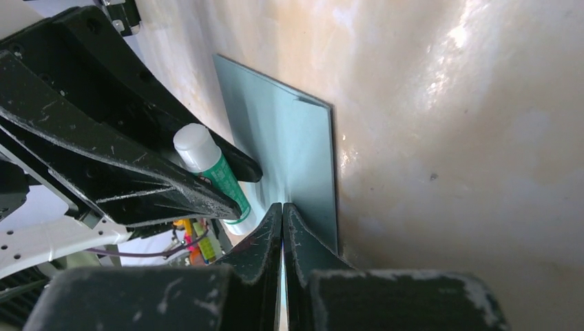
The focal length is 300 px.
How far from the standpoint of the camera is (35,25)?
0.450ft

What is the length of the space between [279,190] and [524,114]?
4.80 inches

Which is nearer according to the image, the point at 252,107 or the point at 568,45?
the point at 568,45

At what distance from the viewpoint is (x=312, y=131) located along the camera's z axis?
102 mm

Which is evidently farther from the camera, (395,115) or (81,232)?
(81,232)

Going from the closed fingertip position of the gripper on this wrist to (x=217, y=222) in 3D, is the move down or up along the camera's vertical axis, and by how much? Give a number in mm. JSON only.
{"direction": "down", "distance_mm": 80}

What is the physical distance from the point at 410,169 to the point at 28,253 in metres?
0.53

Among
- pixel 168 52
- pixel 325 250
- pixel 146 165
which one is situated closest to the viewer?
pixel 325 250

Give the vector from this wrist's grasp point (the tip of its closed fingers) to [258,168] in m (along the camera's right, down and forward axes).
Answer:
(-0.015, -0.020, 0.021)

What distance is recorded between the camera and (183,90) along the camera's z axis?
0.32 meters

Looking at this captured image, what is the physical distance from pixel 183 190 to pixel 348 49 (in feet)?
0.36

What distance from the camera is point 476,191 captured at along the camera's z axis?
0.186 ft

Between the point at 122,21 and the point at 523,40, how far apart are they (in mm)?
472

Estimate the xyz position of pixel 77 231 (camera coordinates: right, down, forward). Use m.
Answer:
(-0.331, 0.098, 0.454)

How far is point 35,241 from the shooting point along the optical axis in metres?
0.41

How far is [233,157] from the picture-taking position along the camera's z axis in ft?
0.54

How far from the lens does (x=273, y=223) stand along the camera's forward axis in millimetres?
111

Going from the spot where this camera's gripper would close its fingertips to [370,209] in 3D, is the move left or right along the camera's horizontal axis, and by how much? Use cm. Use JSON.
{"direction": "right", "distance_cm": 2.8}

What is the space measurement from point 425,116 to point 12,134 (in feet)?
0.54

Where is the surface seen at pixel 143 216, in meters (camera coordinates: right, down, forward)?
(-0.088, 0.029, 0.176)

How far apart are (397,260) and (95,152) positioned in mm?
134

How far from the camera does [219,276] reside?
0.03 m

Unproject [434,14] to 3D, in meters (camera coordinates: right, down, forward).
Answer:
(0.025, -0.026, 0.051)

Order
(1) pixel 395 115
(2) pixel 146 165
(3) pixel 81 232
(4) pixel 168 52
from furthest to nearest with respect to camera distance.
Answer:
(3) pixel 81 232 > (4) pixel 168 52 > (2) pixel 146 165 > (1) pixel 395 115

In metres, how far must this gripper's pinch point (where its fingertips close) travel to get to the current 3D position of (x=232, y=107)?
0.07

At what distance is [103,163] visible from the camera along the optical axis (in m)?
0.16

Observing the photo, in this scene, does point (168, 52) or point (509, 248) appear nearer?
point (509, 248)
